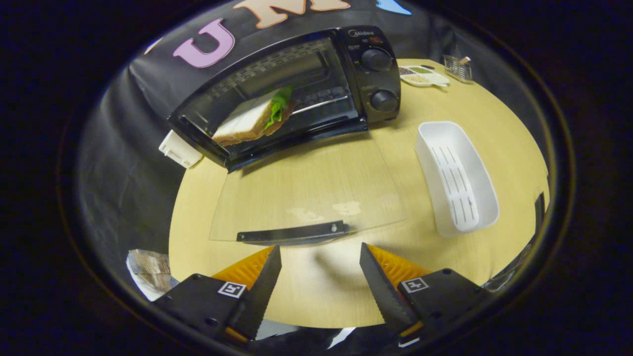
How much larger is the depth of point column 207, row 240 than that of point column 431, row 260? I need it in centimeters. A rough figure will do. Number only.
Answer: 13
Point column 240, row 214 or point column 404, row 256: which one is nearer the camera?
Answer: point column 404, row 256
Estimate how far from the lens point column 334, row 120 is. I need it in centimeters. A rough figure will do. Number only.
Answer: 25
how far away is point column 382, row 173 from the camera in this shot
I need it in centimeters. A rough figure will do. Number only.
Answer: 21
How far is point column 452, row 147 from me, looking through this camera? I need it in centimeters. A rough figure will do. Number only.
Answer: 18
